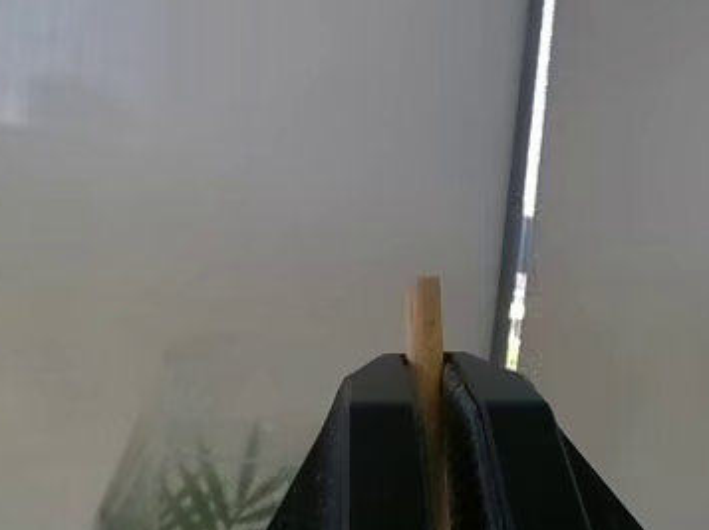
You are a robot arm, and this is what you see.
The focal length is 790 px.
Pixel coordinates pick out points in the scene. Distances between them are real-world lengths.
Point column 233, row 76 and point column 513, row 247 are 22.2 centimeters apart.
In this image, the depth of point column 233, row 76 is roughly 46.0 centimeters.
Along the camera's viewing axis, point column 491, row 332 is 54.4 centimeters out.
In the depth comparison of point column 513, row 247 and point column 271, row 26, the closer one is point column 271, row 26.
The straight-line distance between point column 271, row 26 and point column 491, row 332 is 24.8 centimeters.
